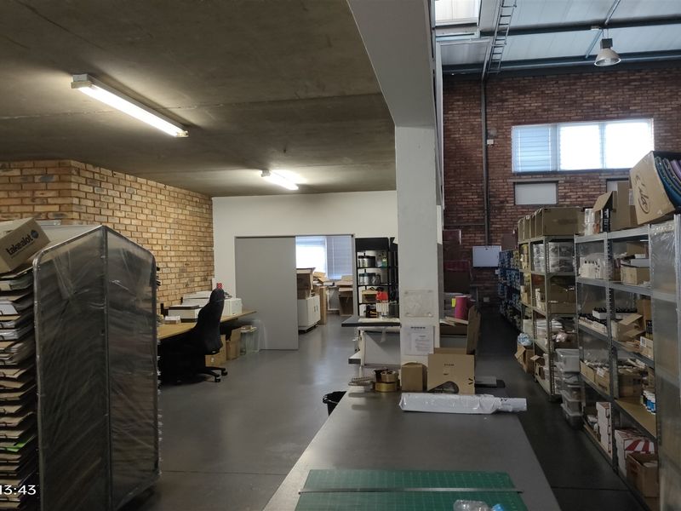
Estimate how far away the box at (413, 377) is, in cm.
263.8
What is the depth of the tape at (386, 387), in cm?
263.4
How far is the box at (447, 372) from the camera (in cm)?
257.9
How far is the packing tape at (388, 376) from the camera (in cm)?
263.0
